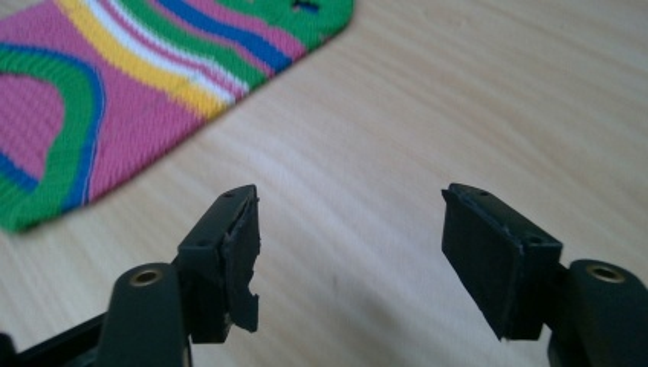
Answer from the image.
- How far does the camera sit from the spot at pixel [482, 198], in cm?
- approximately 8.7 centimeters
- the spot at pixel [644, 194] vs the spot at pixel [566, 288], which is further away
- the spot at pixel [644, 194]
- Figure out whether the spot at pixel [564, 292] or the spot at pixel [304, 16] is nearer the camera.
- the spot at pixel [564, 292]
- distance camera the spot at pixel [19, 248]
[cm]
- approximately 14.3 centimeters
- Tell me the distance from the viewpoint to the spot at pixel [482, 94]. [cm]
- approximately 20.0 centimeters
